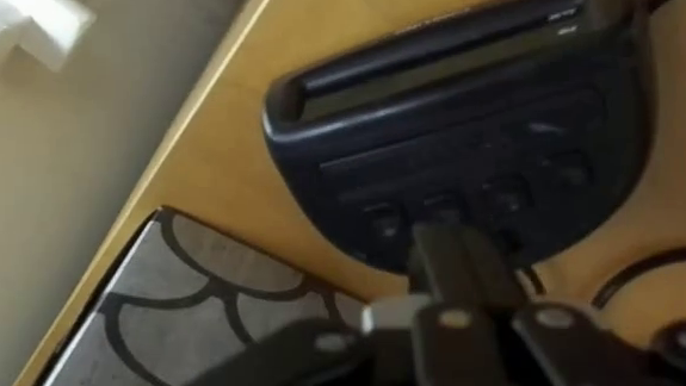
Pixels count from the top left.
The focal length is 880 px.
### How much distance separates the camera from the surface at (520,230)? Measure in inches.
8.7 in

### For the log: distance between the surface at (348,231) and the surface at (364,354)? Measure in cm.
11.2 cm

